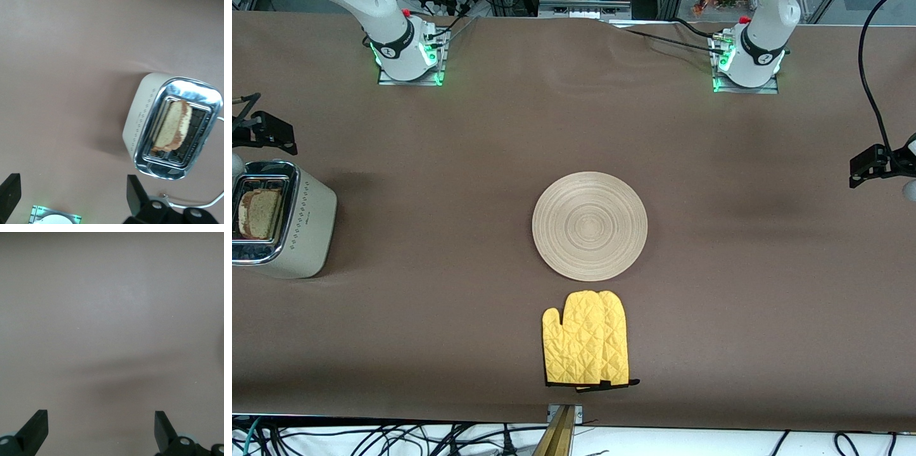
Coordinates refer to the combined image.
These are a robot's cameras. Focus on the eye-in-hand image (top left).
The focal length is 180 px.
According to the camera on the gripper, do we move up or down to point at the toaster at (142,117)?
Up
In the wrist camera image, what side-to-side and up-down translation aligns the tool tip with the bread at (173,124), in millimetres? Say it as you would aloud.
Right by one hundred eighty-five millimetres, then up by twelve millimetres
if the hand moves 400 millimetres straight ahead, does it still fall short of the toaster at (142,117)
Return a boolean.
False
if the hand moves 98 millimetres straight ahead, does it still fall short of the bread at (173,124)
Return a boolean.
True
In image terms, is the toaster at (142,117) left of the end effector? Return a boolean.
False
